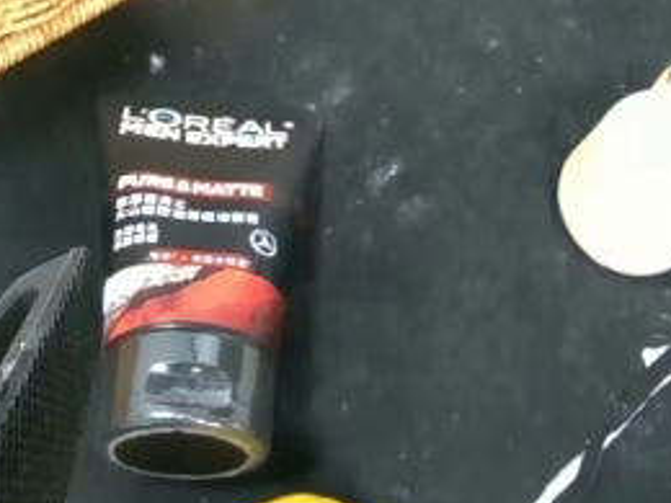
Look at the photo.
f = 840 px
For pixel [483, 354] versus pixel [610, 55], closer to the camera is pixel [483, 354].
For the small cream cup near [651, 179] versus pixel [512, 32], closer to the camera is the small cream cup near [651, 179].
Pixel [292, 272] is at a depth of 280 millimetres.
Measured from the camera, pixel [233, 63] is 302 millimetres away.
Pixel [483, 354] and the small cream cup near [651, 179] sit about 80 millimetres from each other.
